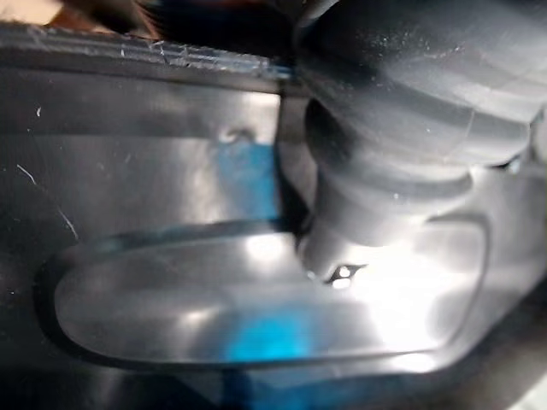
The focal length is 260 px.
Give me the range from the camera to the point at (x=489, y=313).

Approx. 19 centimeters

Find the distance between the point at (x=120, y=184) and the camera.

Approx. 11 centimeters

The point at (x=240, y=116) — depth?

Approx. 10 centimeters

What's the camera depth reading for the point at (x=141, y=40)?

Approx. 7 centimeters

Depth reading at the point at (x=66, y=46)?

Approx. 7 centimeters

